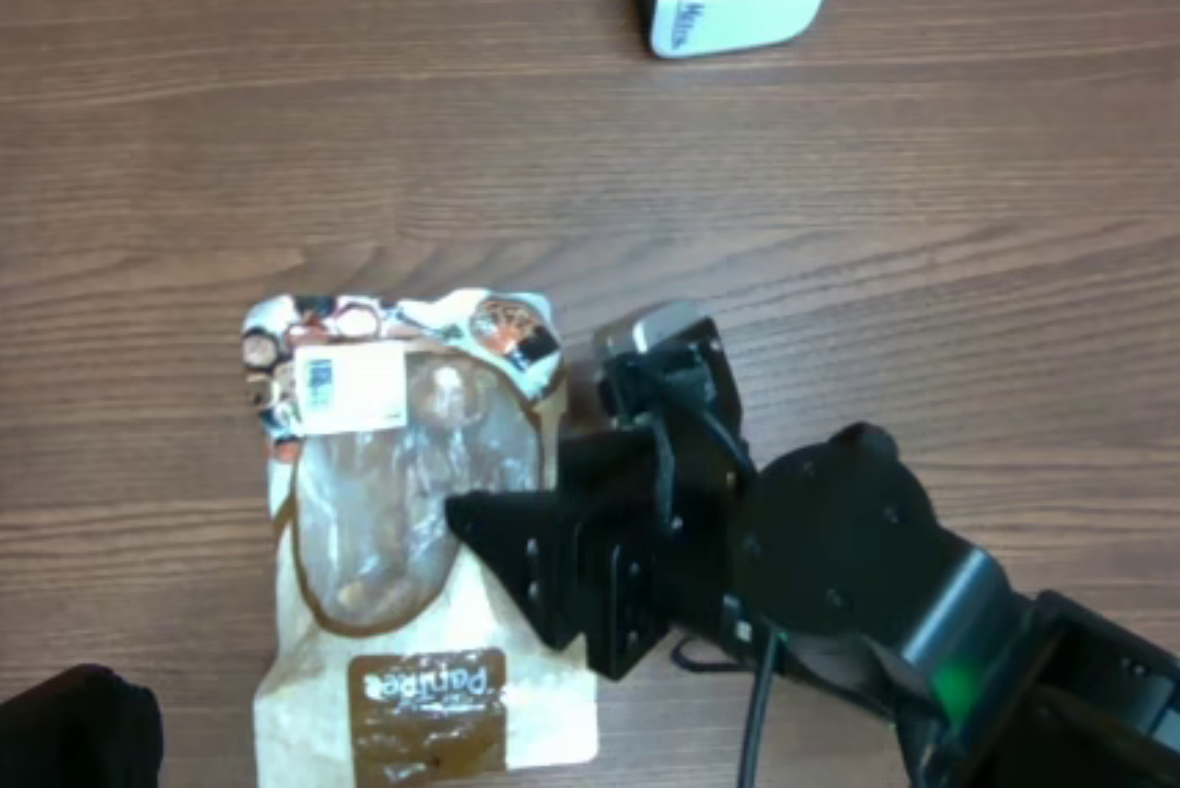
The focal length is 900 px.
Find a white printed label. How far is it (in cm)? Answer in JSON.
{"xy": [346, 374], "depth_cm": 41.6}
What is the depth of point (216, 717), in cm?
41.3
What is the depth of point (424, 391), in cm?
42.0
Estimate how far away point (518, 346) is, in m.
0.436
